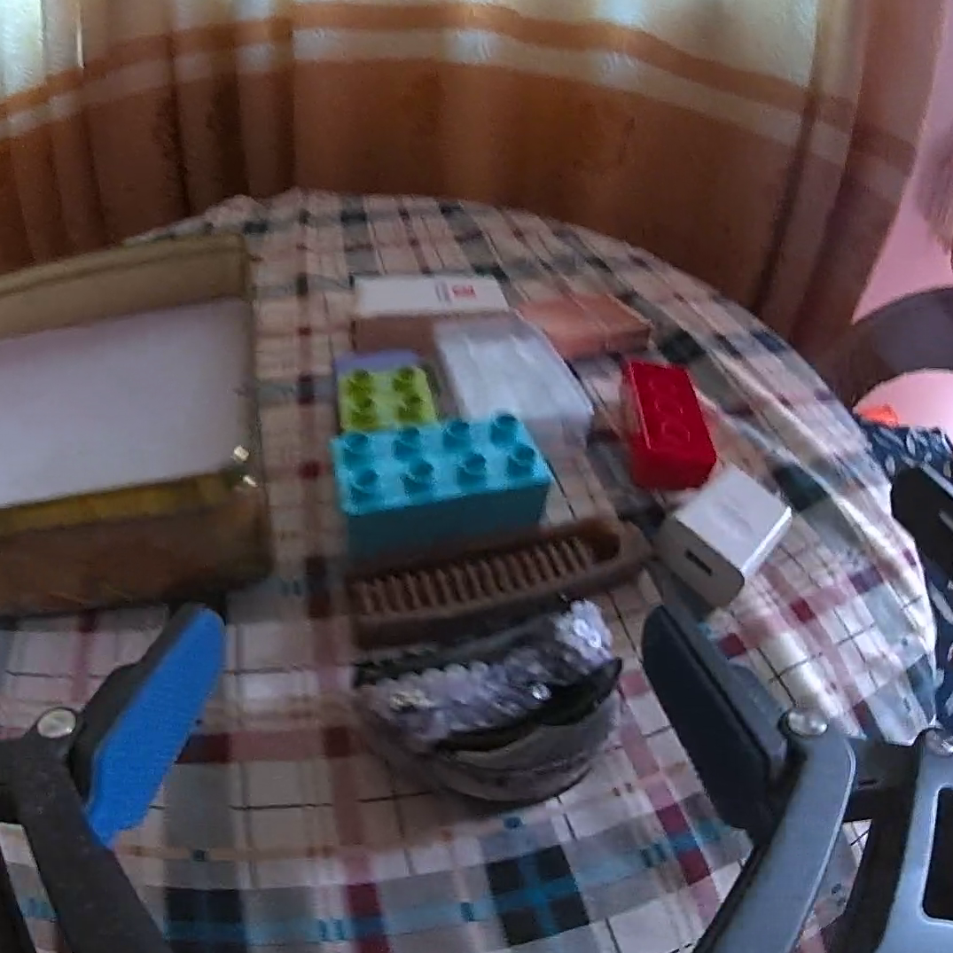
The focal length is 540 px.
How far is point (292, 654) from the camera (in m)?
0.153
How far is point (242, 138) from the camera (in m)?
0.503
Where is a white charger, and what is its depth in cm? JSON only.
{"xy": [722, 532], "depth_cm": 16.7}
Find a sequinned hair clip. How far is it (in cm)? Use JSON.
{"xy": [501, 696], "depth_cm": 10.6}
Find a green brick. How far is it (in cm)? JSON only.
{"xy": [386, 394], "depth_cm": 18.6}
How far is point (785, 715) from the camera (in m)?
0.065
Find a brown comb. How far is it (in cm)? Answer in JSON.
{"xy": [492, 581], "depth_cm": 16.3}
